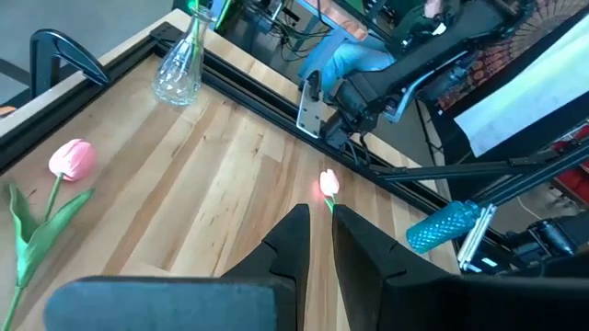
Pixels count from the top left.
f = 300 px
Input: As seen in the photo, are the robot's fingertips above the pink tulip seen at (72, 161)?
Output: no
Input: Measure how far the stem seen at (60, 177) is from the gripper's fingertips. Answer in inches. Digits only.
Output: 12.4
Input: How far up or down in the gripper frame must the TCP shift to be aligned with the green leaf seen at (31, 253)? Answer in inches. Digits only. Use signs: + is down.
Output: 4.0
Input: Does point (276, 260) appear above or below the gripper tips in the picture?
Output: below
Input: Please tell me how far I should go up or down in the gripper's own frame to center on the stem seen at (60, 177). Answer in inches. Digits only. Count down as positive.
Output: 2.2
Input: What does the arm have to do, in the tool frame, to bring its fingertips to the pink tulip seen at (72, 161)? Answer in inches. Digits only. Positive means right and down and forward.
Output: (-9.6, 1.7, 7.6)
